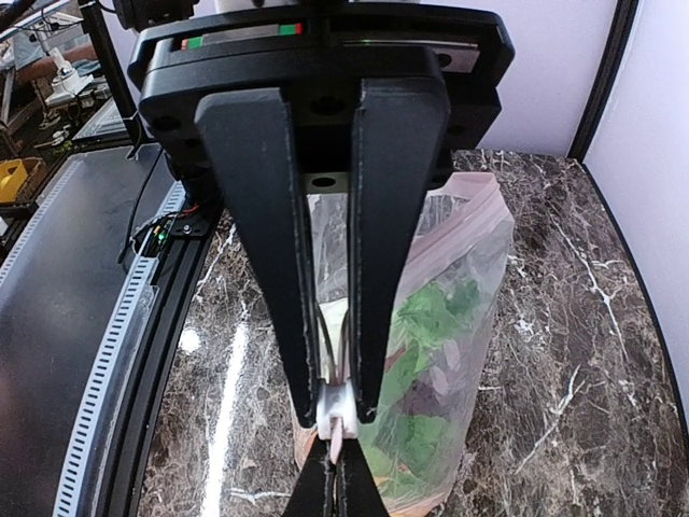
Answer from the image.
[request] Of the two, the surface at [70, 82] and the surface at [257, 102], which one is farther back?
[reply] the surface at [70, 82]
[request] Need depth of the surface at [308, 24] from the camera.
[reply] 7.5 centimetres
[request] How much distance separates the camera from the surface at [129, 469]?
[reply] 34.5 centimetres
